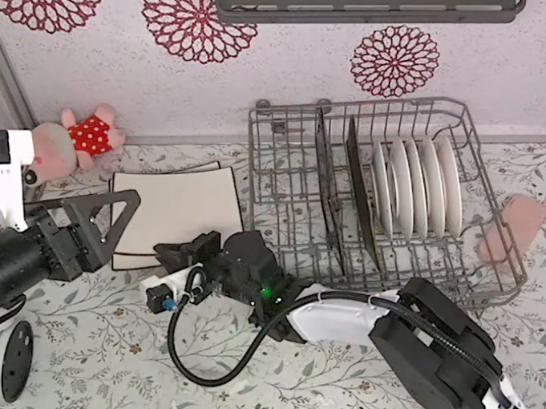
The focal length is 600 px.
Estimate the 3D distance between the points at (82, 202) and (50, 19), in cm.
67.5
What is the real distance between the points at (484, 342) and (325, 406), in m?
0.327
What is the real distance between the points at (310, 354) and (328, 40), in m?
0.568
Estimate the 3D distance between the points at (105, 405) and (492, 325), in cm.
61.8
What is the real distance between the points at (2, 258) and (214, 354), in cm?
49.0
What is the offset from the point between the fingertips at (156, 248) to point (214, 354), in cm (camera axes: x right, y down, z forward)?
9.1, 16.8, -0.2
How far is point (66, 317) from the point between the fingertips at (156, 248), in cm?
19.9
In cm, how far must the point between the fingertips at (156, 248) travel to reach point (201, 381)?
23.0
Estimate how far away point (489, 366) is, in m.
0.641
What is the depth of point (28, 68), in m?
1.136
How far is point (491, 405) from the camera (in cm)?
63.0
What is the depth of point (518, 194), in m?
1.156
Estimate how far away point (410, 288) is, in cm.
65.8
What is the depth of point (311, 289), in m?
0.792
